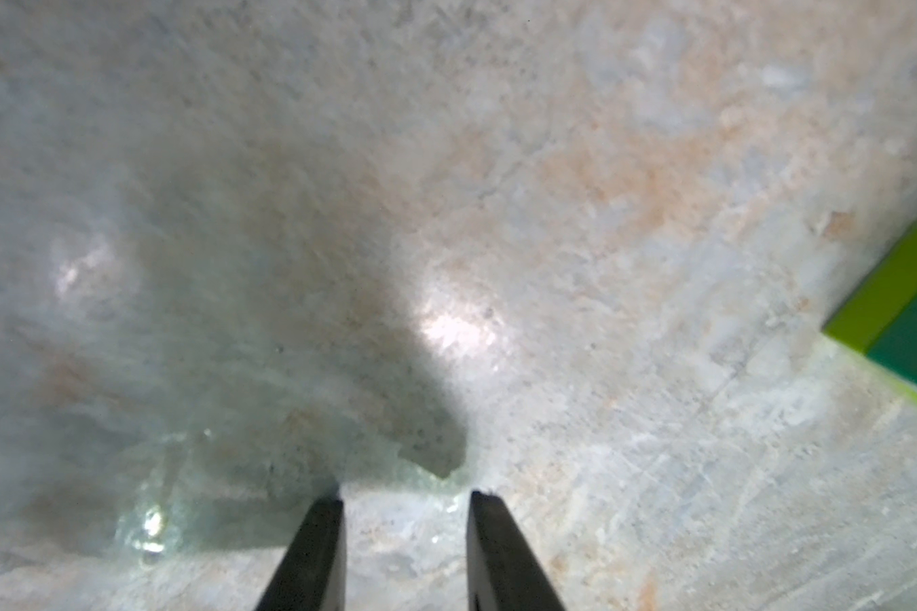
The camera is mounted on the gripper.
Question: wrist cam: the lime-green brick at x=894, y=283 above or below the jaws' center line, how far
Use centimetres. Just the number. Use signs: + is down.
Answer: -3.5

Question: If we only count the gripper's forward direction, how far is the lime-green brick at x=894, y=283 from the fingertips (centimetres)? Just the number.
Answer: 3.1

Question: Left or right: where is the lime-green brick at x=894, y=283 relative to the jaws?
Answer: right

